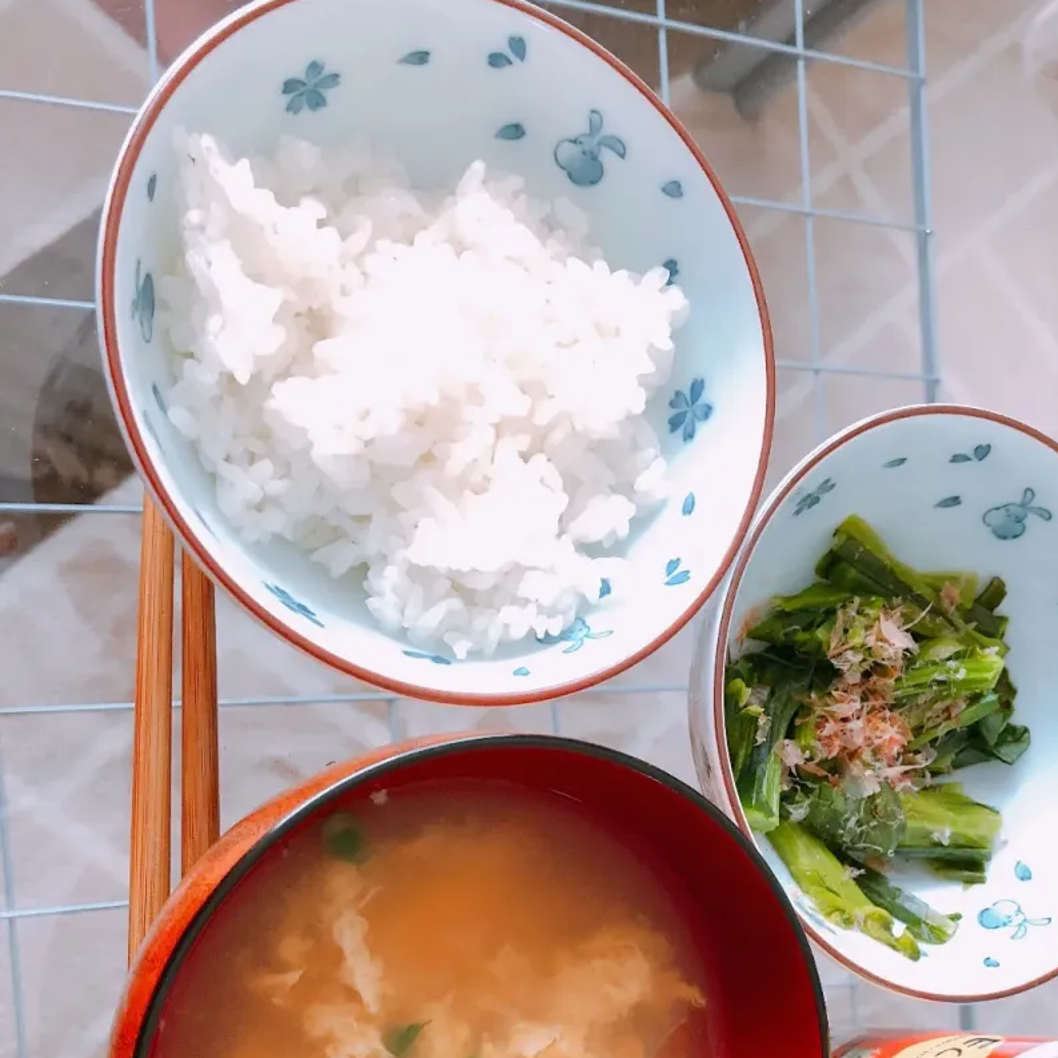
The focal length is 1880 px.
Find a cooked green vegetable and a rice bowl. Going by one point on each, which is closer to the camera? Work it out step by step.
Cooked green vegetable: at (875, 733), depth: about 34.3 cm
Rice bowl: at (488, 224), depth: about 30.0 cm
Compare the depths: 30.0 < 34.3
Closer to the camera: rice bowl
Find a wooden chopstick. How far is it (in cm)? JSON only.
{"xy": [159, 830], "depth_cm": 30.5}
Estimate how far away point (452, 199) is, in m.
0.31
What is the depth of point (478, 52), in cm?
29.7
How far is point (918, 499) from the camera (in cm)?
34.2
